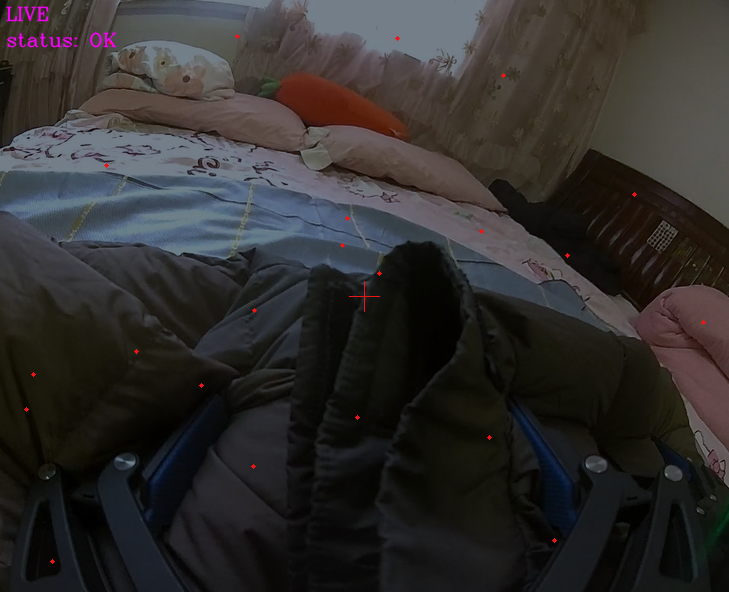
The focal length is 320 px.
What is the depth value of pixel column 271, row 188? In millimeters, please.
Around 412 millimetres.

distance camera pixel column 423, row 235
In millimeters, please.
Around 493 millimetres.

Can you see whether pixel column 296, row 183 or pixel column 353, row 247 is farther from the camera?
Pixel column 296, row 183.

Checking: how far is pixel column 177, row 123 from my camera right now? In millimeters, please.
Around 618 millimetres.

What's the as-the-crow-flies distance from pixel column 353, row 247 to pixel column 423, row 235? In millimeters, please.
Around 184 millimetres.

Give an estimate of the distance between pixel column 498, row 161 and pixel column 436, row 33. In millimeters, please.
Around 613 millimetres.

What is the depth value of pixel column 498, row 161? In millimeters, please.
Around 1242 millimetres.

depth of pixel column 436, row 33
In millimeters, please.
Around 895 millimetres.

